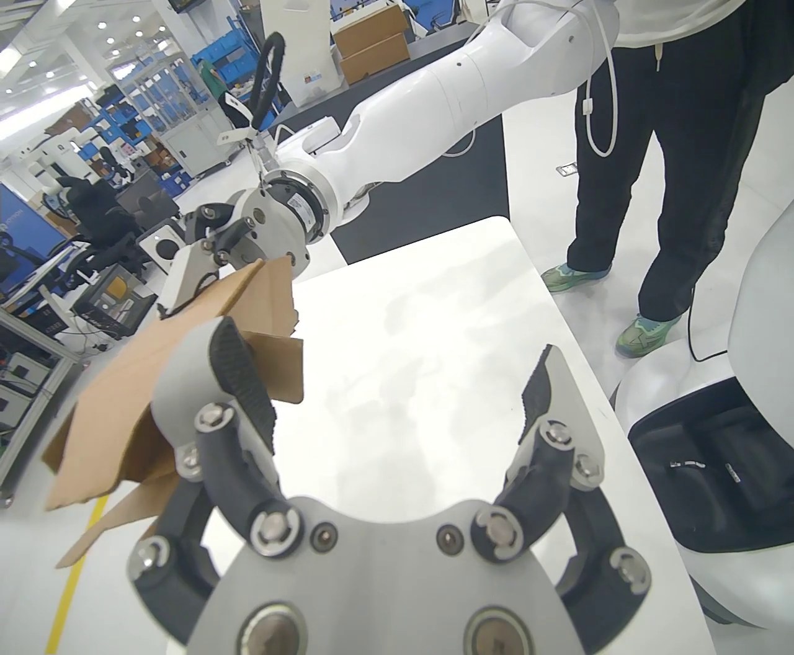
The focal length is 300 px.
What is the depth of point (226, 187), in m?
4.092
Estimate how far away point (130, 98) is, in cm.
447.9
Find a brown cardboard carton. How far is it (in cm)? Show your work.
Position in the image: (387, 21)
Edges: (336, 45), (403, 16)
Size in pixels = sqrt((403 - 336)^2 + (45 - 16)^2) = 73 px
Real size ≈ 20.9 cm
Distance from the camera = focal length * real size / size in pixels = 300 * 20.9 / 73 = 85.9 cm
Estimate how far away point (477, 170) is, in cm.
105.0
